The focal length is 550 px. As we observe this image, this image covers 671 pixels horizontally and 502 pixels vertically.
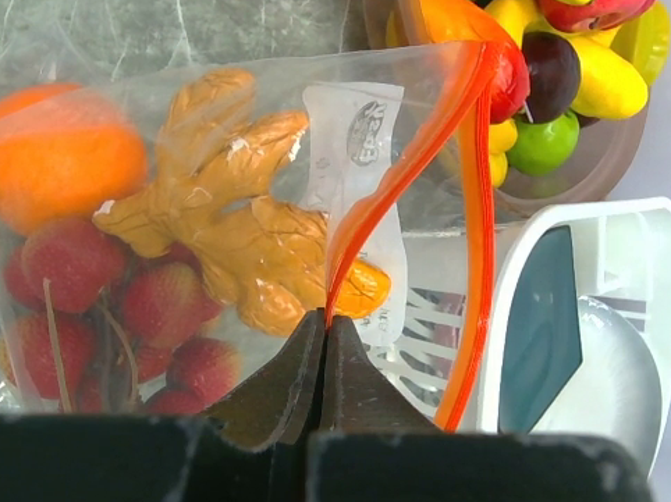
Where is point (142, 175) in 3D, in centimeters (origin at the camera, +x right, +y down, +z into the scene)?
(-8.3, -3.3, 23.9)

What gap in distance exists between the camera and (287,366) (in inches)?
4.05

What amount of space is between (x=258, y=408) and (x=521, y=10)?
0.409 meters

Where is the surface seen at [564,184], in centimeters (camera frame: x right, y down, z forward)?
(23.2, -6.7, 54.3)

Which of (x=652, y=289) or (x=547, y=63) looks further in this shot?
(x=652, y=289)

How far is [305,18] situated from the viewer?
412mm

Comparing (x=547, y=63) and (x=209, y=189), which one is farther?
(x=547, y=63)

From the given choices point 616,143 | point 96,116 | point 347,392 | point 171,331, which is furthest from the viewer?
point 616,143

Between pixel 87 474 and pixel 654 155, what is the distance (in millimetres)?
759

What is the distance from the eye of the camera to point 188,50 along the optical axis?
1.150 ft

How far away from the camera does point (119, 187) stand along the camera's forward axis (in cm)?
24.0

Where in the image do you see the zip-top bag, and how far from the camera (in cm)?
(173, 242), 23.2 cm

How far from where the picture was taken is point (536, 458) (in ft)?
0.104

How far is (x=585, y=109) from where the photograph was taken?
51.5cm

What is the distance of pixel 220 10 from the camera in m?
0.364

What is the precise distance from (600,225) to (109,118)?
1.633 ft

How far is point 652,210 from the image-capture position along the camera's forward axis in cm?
54.0
